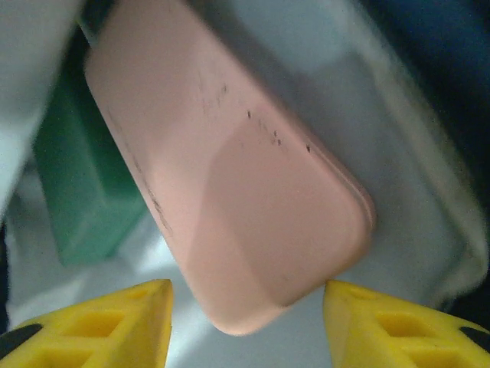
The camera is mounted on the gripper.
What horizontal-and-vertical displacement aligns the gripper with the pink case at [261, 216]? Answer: Right: 4 mm; up: 22 mm.
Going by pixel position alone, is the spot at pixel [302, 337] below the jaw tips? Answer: Yes.
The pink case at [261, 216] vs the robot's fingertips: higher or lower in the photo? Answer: Higher.
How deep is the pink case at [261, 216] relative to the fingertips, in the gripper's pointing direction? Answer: ~11 mm.
